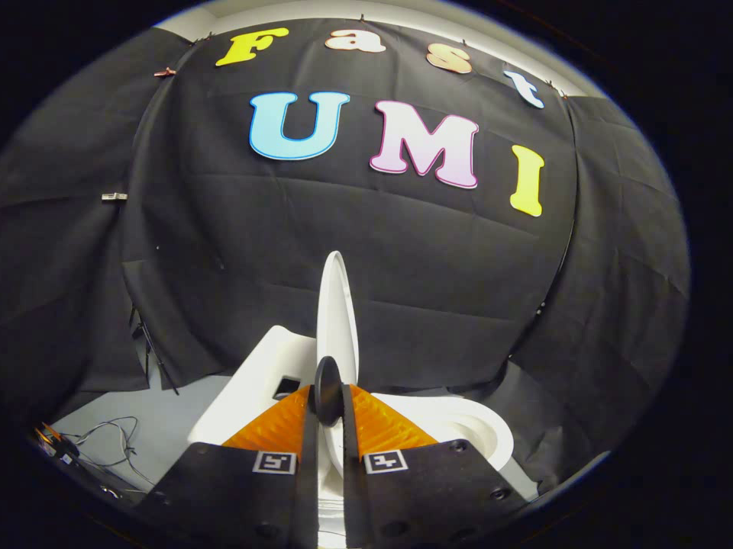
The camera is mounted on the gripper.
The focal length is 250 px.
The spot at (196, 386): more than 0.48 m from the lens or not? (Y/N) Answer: Y
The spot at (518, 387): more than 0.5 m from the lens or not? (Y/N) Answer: Y
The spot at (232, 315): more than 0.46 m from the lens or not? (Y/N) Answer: Y
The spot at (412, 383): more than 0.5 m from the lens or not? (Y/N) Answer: Y
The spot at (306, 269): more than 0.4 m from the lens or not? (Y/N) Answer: Y
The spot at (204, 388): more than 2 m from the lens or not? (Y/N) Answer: N
